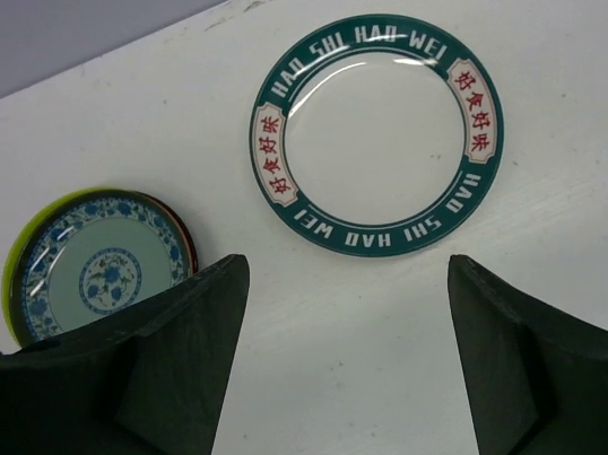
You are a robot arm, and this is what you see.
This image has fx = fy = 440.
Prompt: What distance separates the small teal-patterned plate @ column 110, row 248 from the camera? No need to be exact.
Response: Estimated at 36 cm.

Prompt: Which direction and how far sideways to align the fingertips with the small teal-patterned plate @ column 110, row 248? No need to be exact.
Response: Approximately 20 cm left.

